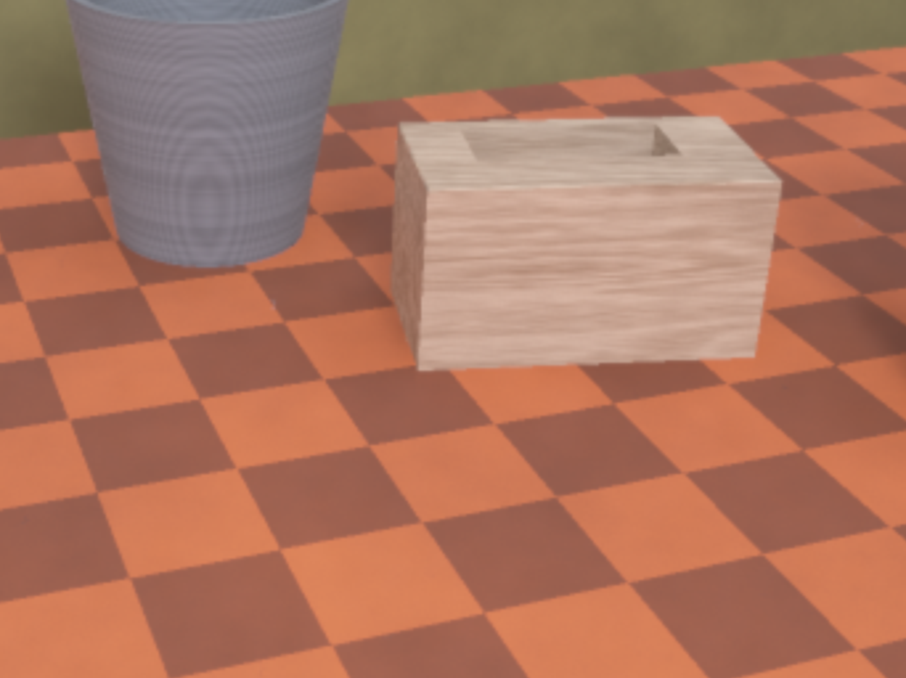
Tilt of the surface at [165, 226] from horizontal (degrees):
81
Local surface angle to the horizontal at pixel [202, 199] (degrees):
81
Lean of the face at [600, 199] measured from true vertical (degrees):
2
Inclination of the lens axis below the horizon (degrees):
28
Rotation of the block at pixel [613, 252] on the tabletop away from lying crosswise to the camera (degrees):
11
